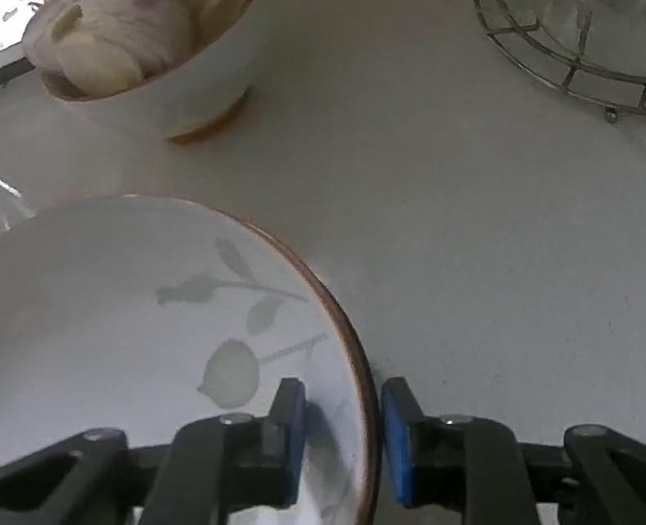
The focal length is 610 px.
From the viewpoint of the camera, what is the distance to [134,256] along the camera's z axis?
0.183 m

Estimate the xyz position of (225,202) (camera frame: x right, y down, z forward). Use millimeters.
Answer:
(-44, -27, 272)

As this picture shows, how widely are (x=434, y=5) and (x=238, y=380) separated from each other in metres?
0.238

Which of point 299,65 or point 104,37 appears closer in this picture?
point 104,37

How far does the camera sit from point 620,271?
0.201m

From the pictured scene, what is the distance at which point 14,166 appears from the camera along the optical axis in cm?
34.2

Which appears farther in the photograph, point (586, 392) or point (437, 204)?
point (437, 204)

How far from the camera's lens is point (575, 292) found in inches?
7.98

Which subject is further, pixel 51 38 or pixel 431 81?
pixel 431 81

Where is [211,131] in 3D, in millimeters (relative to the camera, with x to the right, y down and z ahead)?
(-56, -65, 295)

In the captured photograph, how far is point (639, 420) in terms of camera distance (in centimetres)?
17.3

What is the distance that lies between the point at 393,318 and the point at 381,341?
1.0 centimetres

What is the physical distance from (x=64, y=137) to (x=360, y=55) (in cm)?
18.4

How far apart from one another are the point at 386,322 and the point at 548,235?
0.069m

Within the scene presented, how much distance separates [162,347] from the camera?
17.8cm

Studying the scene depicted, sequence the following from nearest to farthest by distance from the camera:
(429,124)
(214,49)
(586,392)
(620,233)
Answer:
(586,392)
(620,233)
(214,49)
(429,124)

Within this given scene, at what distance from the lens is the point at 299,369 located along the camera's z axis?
0.511ft

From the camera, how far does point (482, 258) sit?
0.221m

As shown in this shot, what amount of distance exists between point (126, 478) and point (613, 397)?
0.159 meters

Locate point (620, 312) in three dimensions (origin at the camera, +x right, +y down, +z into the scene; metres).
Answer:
(0.104, 0.018, 0.193)

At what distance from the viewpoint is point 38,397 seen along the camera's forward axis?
0.184 metres

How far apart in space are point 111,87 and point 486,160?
0.159 meters

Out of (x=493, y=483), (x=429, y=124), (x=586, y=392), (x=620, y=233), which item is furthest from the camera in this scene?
(x=429, y=124)
